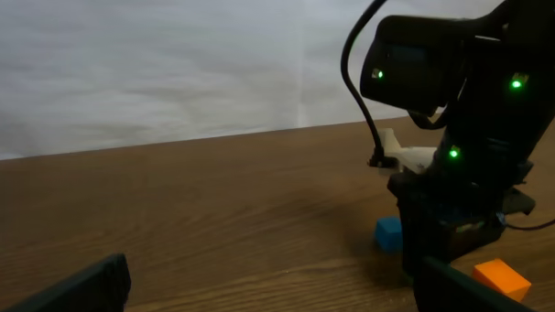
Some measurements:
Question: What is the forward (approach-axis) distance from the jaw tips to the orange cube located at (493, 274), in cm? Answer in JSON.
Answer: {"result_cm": 7.4}

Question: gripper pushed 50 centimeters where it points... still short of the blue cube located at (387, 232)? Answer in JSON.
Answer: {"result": false}

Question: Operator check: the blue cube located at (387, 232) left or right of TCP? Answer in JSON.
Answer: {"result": "right"}

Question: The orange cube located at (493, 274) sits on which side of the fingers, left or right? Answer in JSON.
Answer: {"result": "right"}

